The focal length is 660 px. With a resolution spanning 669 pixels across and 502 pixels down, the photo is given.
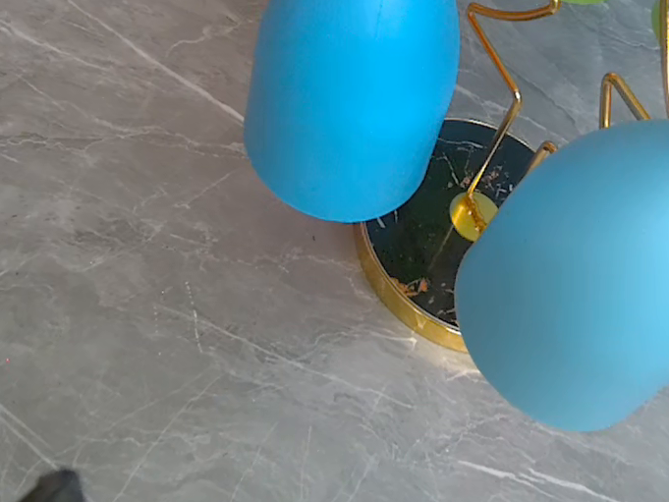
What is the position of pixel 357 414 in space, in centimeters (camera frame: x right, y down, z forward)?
(1.5, 8.0, 38.3)

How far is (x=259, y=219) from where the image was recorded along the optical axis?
1.406 feet

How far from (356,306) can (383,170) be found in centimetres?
17.4

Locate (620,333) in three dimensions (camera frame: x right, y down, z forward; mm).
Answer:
(84, 22, 191)

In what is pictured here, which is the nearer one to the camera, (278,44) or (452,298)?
(278,44)

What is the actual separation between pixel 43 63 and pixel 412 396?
1.036ft

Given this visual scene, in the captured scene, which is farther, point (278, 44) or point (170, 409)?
point (170, 409)

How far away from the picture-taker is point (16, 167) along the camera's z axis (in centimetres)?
42.2

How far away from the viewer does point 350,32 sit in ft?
0.676

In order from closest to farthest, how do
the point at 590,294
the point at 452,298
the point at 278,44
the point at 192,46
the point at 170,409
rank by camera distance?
the point at 590,294, the point at 278,44, the point at 170,409, the point at 452,298, the point at 192,46

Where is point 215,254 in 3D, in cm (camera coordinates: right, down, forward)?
(-6.8, -0.1, 41.4)

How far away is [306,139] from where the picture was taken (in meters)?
0.236

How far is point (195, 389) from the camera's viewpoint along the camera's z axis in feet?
1.241

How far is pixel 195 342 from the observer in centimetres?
38.9

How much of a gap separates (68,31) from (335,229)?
233 millimetres

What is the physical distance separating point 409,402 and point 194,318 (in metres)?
0.129

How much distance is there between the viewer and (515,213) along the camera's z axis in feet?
0.686

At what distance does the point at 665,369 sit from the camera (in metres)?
0.202

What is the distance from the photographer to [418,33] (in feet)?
0.686

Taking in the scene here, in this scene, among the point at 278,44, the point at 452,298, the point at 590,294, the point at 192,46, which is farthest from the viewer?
the point at 192,46

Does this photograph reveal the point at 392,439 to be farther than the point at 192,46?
No

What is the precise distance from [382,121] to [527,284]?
0.071 meters

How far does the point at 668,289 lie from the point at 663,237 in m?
0.015
